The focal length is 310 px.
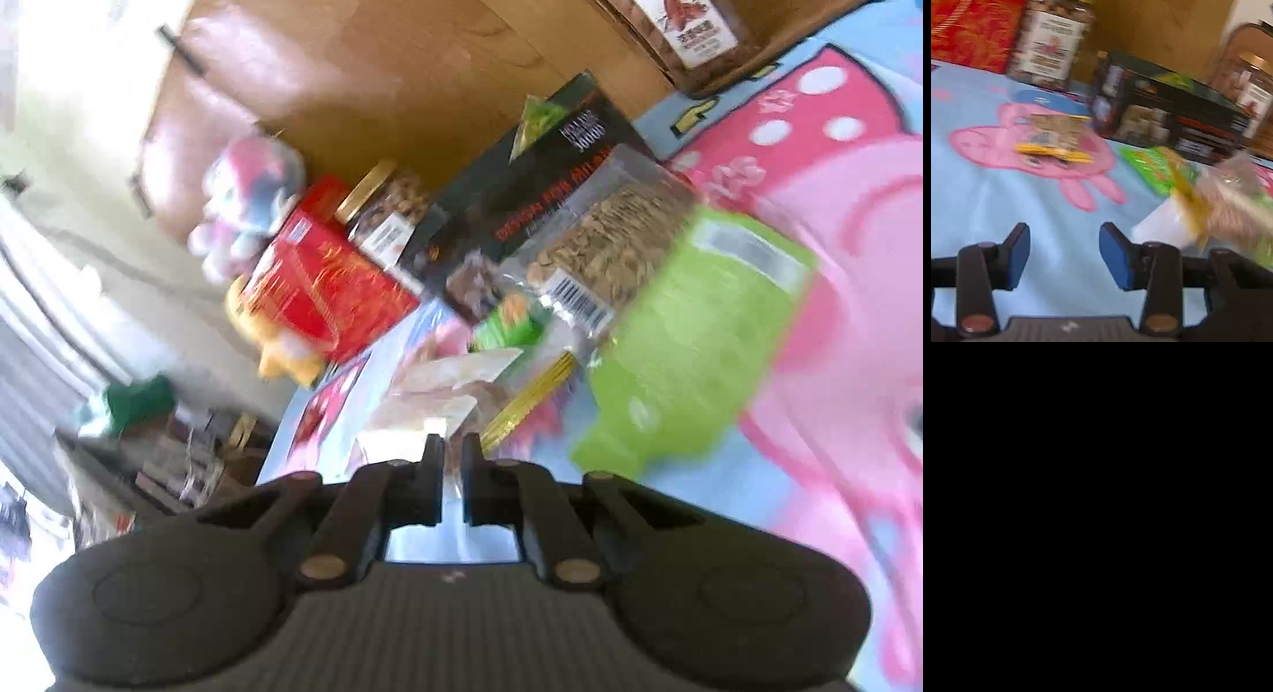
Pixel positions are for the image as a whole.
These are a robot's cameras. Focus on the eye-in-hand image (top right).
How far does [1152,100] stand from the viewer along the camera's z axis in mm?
342

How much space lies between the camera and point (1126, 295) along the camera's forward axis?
0.19 meters

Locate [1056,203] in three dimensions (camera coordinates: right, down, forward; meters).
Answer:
(-0.034, 0.025, 0.235)

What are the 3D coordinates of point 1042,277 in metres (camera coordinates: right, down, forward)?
(-0.035, 0.065, 0.177)

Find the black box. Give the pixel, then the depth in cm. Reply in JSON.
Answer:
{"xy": [1171, 117], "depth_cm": 36.0}

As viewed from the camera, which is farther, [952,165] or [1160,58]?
[1160,58]

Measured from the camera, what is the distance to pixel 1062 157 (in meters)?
0.27

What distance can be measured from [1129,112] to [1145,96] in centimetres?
2.6

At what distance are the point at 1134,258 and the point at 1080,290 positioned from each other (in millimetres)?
92

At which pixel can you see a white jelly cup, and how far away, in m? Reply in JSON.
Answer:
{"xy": [1161, 226], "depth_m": 0.214}

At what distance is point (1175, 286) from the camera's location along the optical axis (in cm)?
7.7

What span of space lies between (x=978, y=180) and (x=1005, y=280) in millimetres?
142

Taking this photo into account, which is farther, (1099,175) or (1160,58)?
(1160,58)

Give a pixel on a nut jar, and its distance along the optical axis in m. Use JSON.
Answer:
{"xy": [1052, 32], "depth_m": 0.386}

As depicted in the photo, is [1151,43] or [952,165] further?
[1151,43]

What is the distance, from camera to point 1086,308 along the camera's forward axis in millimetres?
172

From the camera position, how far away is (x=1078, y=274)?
190 millimetres

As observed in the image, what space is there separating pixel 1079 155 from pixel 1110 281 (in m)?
0.12

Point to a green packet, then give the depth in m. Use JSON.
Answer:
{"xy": [1150, 167], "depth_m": 0.313}

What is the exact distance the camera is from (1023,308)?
0.16m

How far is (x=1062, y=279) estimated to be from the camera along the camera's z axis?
182 mm
